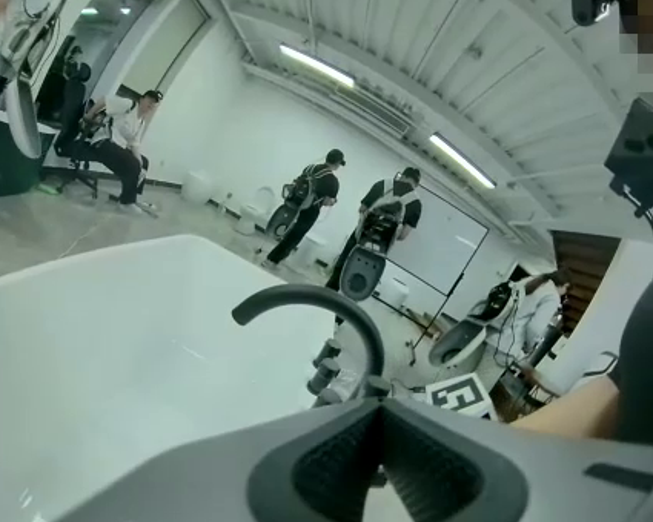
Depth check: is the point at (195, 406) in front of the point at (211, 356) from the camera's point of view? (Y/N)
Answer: Y
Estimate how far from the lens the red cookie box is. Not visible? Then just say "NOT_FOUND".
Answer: NOT_FOUND
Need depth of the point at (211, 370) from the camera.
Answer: 0.89 meters
